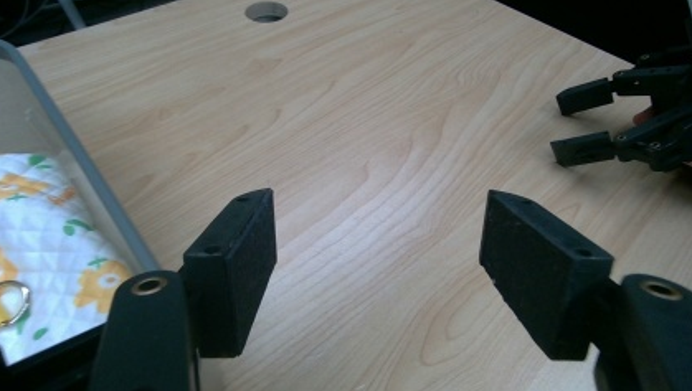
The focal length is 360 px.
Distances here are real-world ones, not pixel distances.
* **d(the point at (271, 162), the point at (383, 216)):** 98 mm
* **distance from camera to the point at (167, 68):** 344 mm
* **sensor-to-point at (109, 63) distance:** 343 mm
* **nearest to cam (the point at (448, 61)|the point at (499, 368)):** The point at (499, 368)
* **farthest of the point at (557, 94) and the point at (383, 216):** The point at (557, 94)
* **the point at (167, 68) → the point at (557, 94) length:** 367 mm
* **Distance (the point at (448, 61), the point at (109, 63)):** 337 mm
